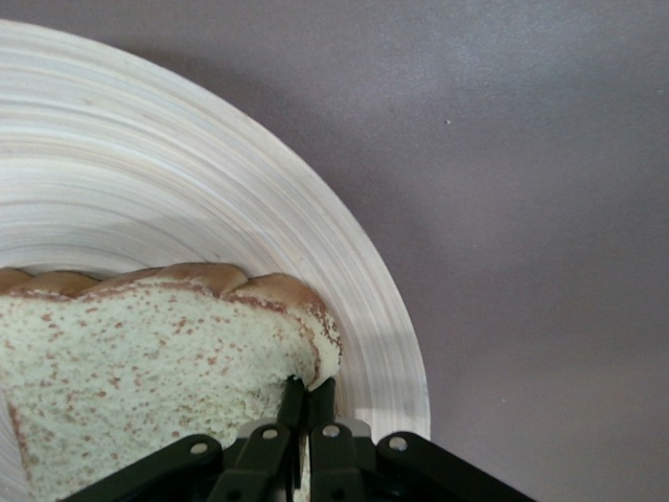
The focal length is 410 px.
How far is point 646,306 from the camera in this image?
19.7 centimetres

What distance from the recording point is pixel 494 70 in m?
0.164

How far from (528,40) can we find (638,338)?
0.154 m

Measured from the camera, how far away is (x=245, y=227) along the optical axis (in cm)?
14.8

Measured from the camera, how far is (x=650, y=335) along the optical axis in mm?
201

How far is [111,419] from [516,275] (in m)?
0.184

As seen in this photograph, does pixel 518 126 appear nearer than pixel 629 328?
Yes

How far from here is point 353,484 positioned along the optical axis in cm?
8.8

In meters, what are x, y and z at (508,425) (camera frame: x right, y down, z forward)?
(0.089, 0.090, 0.209)

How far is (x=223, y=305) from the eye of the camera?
145mm

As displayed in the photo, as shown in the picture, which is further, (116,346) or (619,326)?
(619,326)

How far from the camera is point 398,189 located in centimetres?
17.4

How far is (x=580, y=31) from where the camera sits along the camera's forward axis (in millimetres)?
163

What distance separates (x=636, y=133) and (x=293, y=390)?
7.10 inches

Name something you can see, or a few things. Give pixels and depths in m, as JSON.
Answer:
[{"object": "bread", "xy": [146, 365], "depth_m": 0.152}, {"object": "plate", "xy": [187, 198], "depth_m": 0.146}]

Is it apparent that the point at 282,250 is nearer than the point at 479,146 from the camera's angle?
Yes

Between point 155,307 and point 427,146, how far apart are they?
12.4cm

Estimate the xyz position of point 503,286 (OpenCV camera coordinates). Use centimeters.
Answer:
(7.8, 1.6, 18.9)
